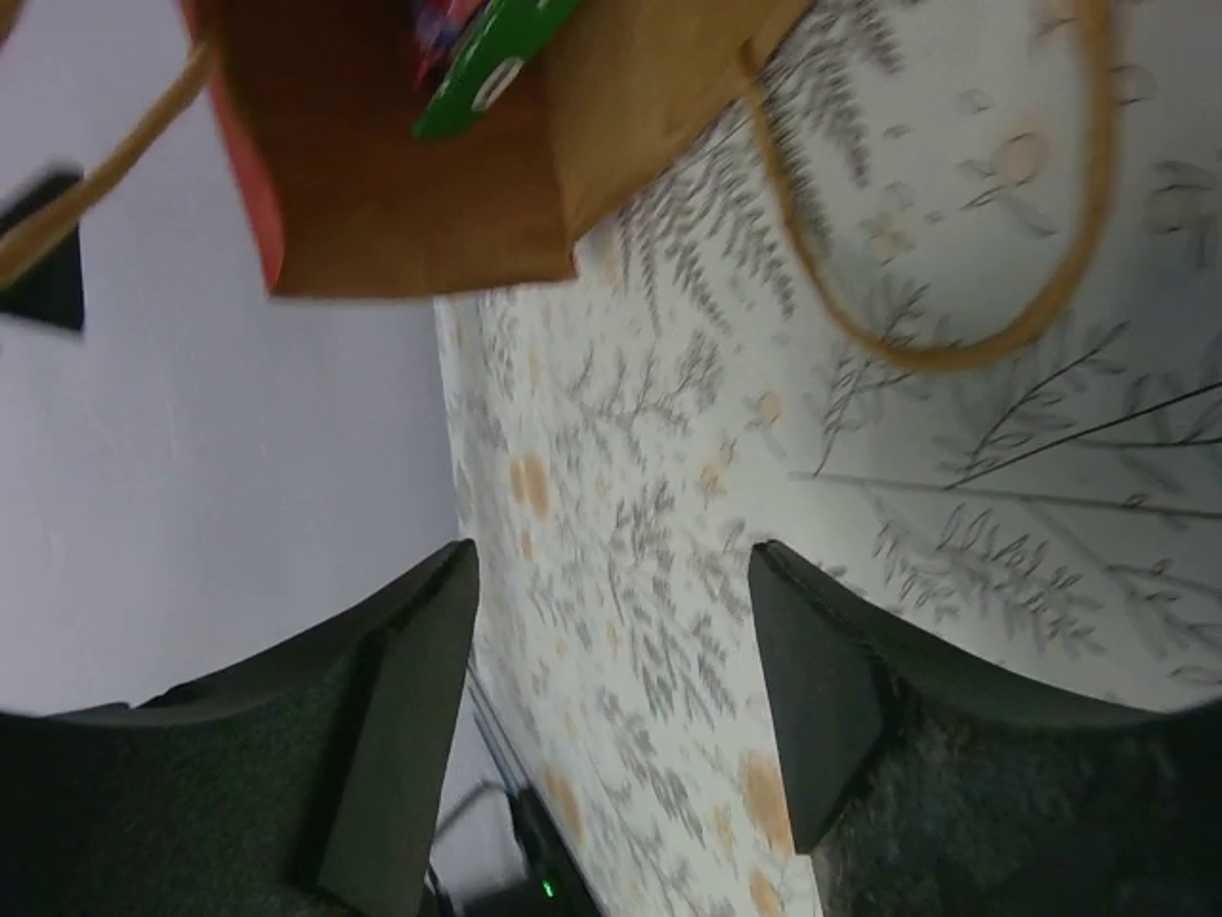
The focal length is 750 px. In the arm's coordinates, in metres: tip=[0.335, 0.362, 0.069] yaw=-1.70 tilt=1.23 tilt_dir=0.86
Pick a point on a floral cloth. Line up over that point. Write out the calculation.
Floral cloth: pixel (663, 411)
Where the gripper would land: (860, 513)
Gap right in the picture: about -0.098 m
Gap up in the picture: about 0.001 m
Picture right, in the arm's axes = (cos(yaw), sin(yaw)) = (cos(-1.70), sin(-1.70)) = (-0.129, -0.992)
Picture up, in the arm's axes = (-sin(yaw), cos(yaw)) = (0.992, -0.129)
Move = gap right * picture right + gap up * picture up = -0.098 * (-0.129, -0.992) + 0.001 * (0.992, -0.129) = (0.014, 0.097) m
New position = tip + move = (0.335, 0.362) + (0.014, 0.097) = (0.349, 0.459) m
Distance to move = sqrt(0.014^2 + 0.097^2) = 0.098 m
Already lined up (within 0.02 m)? 0.098 >= 0.02, so no
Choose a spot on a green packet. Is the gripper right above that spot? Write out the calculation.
Green packet: pixel (510, 29)
Where the gripper would land: (860, 513)
Gap right in the picture: about -0.125 m
Gap up in the picture: about 0.120 m
Picture right, in the arm's axes = (cos(yaw), sin(yaw)) = (cos(-1.70), sin(-1.70)) = (-0.129, -0.992)
Picture up, in the arm's axes = (-sin(yaw), cos(yaw)) = (0.992, -0.129)
Move = gap right * picture right + gap up * picture up = -0.125 * (-0.129, -0.992) + 0.120 * (0.992, -0.129) = (0.135, 0.109) m
New position = tip + move = (0.335, 0.362) + (0.135, 0.109) = (0.470, 0.471) m
Distance to move = sqrt(0.135^2 + 0.109^2) = 0.174 m
Lined up (within 0.02 m)? 0.174 >= 0.02, so no
